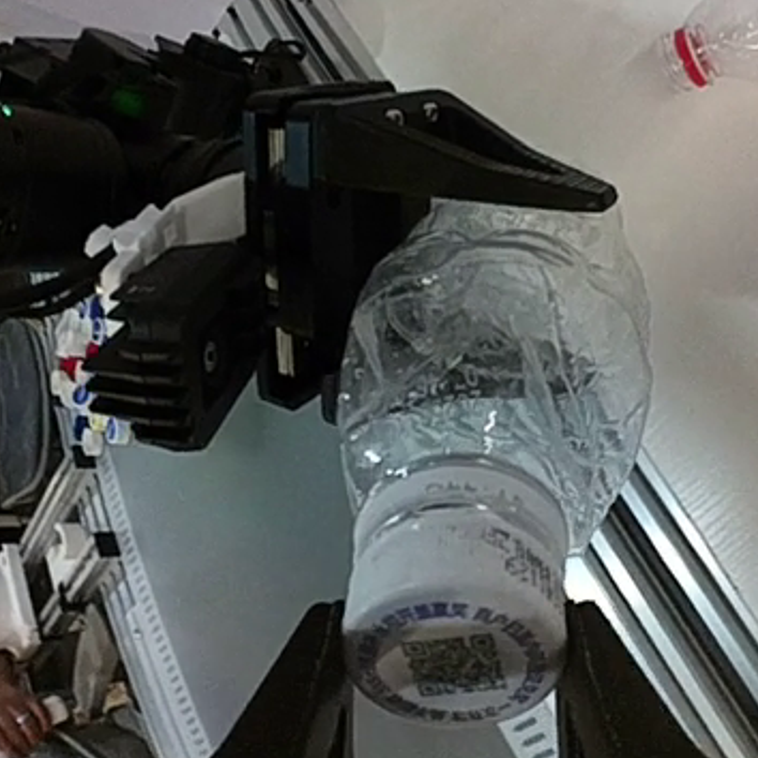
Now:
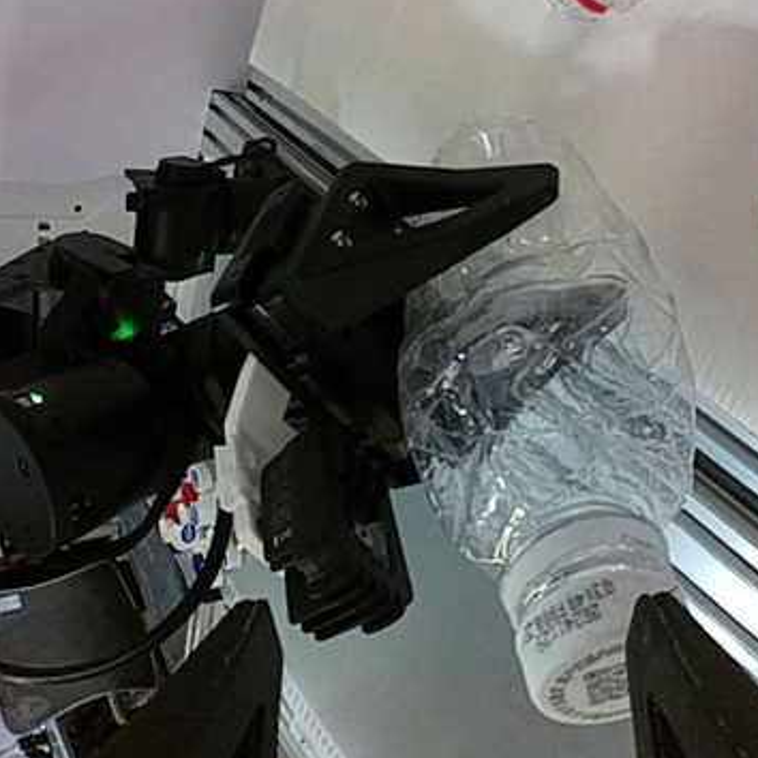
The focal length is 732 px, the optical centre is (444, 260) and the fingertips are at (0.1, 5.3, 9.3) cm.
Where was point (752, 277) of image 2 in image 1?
[742, 383]
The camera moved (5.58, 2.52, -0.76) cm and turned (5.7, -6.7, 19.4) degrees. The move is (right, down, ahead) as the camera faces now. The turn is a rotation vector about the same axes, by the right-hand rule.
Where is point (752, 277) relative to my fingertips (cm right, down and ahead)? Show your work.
Match in image 1: (742, 383)
Lens distortion: large, but it mostly cancels out here
Without the rotation = (742, 383) rotated by (-5.7, 6.7, -19.4) degrees = (891, 337)
Parallax in x = 891 - 752 = 139 px
Pixels from centre = 891 - 444 = 447 px
Depth = (focal length × move right - pixels from centre × move ahead) / parallax = (732 × 5.58 - 447 × (-0.76)) / 139 = (4084.56 - (-339.72)) / 139 = 4424.28 / 139 = 31.8 cm
Right of the camera ≈ 14.3 cm
Down from the camera ≈ 0.8 cm
From the fingertips = (right, down, depth) - fingertips = (14.3, 0.8, 31.8) - (0.1, 5.3, 9.3) = (14.2, -4.5, 22.5) cm
Would the fingertips close on that exact spot? no
